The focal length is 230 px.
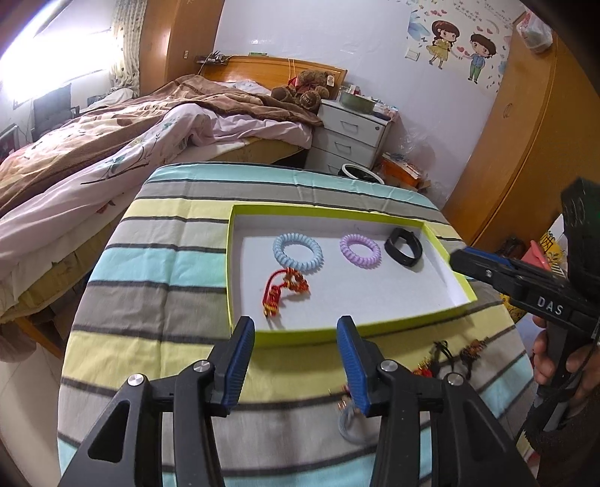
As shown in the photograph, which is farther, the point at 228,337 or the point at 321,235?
the point at 321,235

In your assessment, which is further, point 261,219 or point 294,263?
point 261,219

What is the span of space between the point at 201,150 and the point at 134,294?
2.260 ft

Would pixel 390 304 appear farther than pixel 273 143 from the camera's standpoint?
No

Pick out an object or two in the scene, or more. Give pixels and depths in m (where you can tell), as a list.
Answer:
- blue coil band (297, 252)
- grey ring (353, 423)
- black band (404, 247)
- red beaded bracelet (273, 295)
- lime-rimmed white tray (240, 221): 0.253 m
- purple coil band (360, 250)

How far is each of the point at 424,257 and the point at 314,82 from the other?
143.1cm

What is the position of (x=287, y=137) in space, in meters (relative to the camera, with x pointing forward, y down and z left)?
(1.000, -0.606, 0.047)

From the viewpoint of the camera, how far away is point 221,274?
211 millimetres

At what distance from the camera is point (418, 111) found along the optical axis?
1.179 meters

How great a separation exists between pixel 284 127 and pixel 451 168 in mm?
1232

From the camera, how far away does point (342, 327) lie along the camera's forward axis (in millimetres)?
108

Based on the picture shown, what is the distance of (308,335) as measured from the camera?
163mm

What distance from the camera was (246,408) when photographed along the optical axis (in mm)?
136

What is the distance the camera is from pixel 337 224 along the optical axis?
0.941ft

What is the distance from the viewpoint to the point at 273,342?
16.4 centimetres

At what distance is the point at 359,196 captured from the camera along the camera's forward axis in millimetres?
387

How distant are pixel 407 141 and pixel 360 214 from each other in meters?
1.467

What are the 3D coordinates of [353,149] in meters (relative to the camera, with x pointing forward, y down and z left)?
(1.177, -0.645, -0.317)
